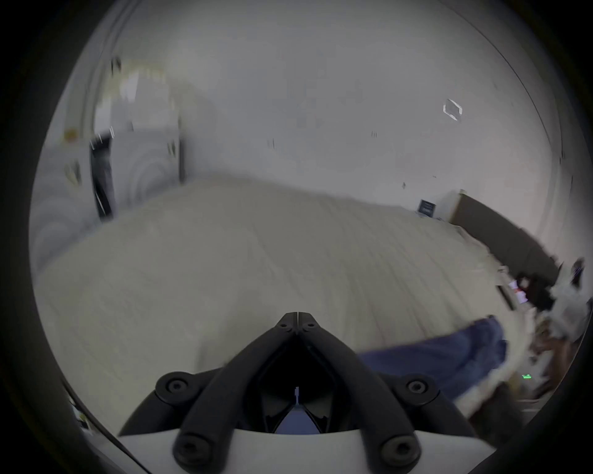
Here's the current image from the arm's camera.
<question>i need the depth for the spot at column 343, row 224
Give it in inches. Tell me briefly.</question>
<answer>About 23.1 inches from the camera.</answer>
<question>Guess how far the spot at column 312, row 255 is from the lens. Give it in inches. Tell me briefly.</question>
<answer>About 15.4 inches.</answer>
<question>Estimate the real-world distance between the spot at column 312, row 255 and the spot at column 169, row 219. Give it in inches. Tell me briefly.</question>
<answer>About 14.9 inches apart.</answer>
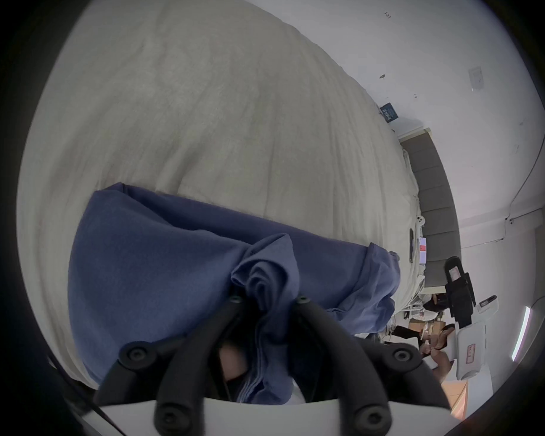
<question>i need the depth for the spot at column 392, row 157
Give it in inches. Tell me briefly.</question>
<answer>About 23.8 inches from the camera.</answer>
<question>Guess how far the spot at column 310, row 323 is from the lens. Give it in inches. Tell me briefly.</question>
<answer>About 2.6 inches.</answer>
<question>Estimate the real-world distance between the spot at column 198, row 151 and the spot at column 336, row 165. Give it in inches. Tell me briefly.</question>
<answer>About 8.1 inches apart.</answer>
